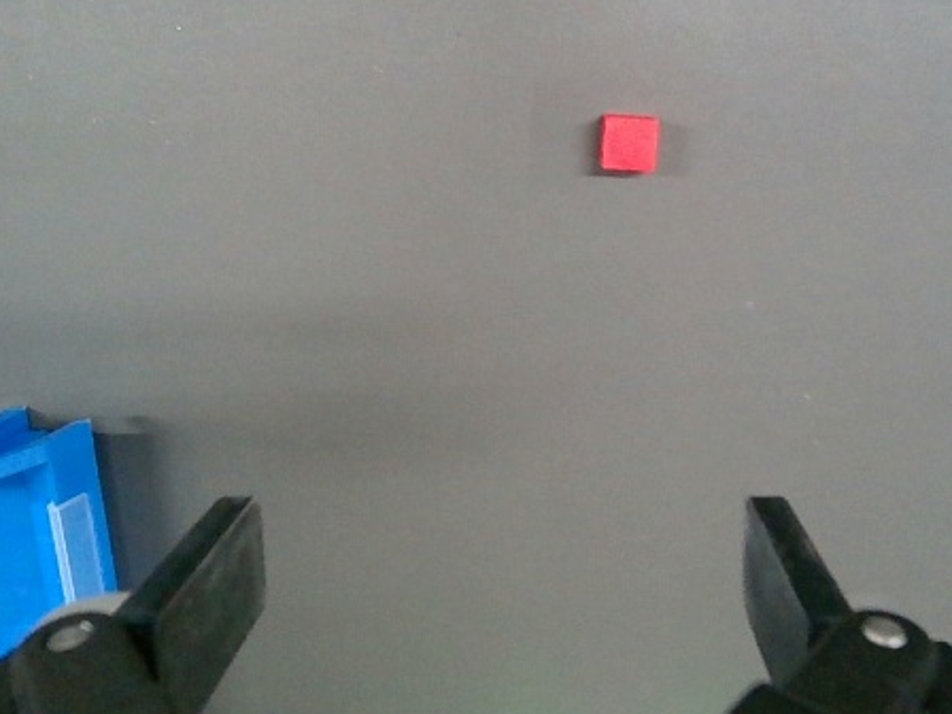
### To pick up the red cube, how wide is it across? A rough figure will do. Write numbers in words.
thirty-nine millimetres

